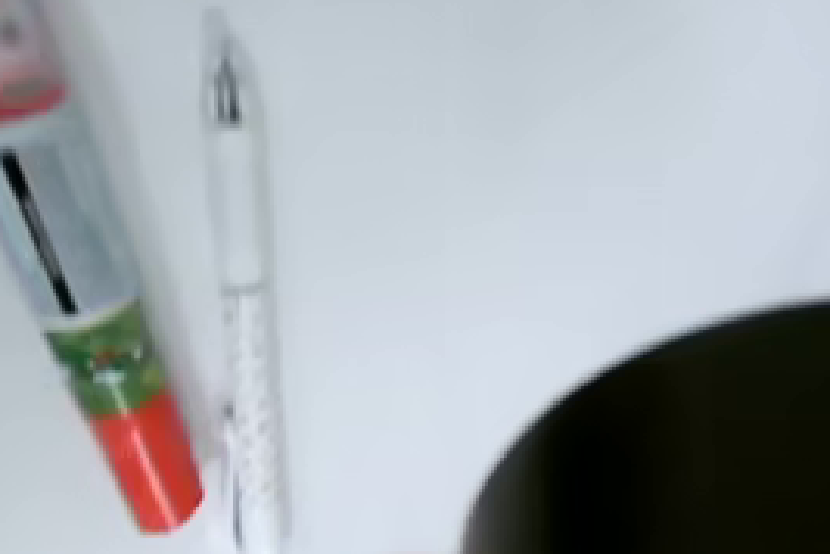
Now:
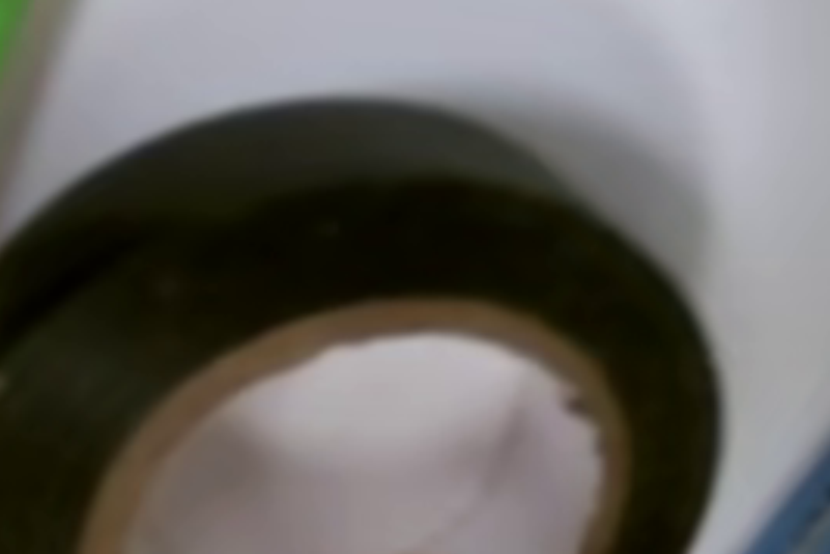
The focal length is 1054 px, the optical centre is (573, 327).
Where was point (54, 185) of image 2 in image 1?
out of view
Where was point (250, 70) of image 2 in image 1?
out of view
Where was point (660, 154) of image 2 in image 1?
out of view
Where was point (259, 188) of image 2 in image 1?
out of view
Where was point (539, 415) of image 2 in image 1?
out of view
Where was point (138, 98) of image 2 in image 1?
out of view
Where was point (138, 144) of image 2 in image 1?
out of view
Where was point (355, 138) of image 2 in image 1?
out of view
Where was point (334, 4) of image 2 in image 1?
out of view
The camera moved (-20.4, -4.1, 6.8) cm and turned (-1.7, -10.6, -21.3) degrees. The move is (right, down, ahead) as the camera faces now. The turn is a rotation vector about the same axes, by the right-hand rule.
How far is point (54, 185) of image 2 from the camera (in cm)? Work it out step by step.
Same point in image 1: out of view, so can't triangulate
Depth by eye ≈ 7.5 cm
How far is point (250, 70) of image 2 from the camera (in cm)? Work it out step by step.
Same point in image 1: out of view, so can't triangulate
Depth by eye ≈ 7.7 cm
